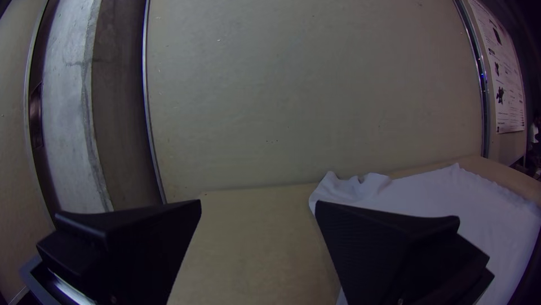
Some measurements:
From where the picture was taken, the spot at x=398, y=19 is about 16.9 inches away.
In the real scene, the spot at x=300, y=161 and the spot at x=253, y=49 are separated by 14.2 inches, point to point.
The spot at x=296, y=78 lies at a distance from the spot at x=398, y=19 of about 19.3 inches.
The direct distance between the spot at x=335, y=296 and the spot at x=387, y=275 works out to 8.2 inches.
